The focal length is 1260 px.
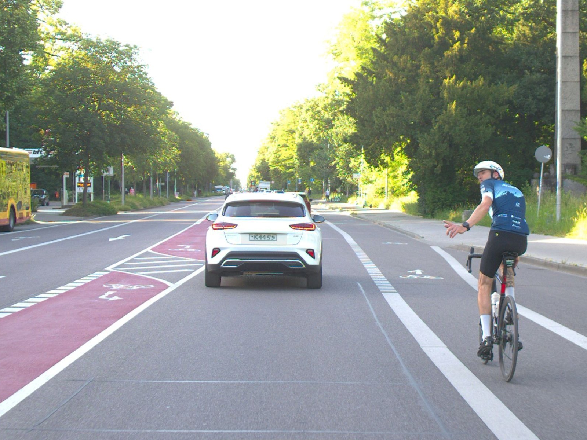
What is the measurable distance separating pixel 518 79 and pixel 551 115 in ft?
8.04

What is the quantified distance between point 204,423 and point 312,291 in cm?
1127

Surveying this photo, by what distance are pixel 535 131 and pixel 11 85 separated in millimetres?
26418

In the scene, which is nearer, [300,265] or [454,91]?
[300,265]

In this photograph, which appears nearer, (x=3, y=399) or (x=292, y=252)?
(x=3, y=399)

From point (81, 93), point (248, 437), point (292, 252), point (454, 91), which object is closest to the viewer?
point (248, 437)

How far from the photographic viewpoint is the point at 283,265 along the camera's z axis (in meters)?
18.2

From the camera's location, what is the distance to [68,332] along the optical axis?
13353 millimetres

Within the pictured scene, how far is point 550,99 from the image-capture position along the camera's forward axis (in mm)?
61840

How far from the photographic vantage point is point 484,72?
64374 mm

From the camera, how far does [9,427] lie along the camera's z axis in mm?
8068

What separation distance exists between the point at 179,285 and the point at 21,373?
9.89 metres

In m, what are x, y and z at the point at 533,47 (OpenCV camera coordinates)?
(12.31, -8.79, 64.45)

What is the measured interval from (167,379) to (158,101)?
67.9 meters

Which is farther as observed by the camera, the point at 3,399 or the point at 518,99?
the point at 518,99

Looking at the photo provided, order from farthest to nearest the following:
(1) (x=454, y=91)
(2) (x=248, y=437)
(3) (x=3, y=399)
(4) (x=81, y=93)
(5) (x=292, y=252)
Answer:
1. (4) (x=81, y=93)
2. (1) (x=454, y=91)
3. (5) (x=292, y=252)
4. (3) (x=3, y=399)
5. (2) (x=248, y=437)

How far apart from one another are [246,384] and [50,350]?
8.44 ft

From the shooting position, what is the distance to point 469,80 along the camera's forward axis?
6278 cm

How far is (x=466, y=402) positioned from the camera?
929cm

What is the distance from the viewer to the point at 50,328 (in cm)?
1378

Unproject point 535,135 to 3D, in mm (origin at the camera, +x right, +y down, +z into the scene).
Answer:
(12278, -4248, 63769)

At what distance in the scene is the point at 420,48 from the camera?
63769 mm

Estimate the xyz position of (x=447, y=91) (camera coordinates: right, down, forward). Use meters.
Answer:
(7.55, -6.27, 61.88)
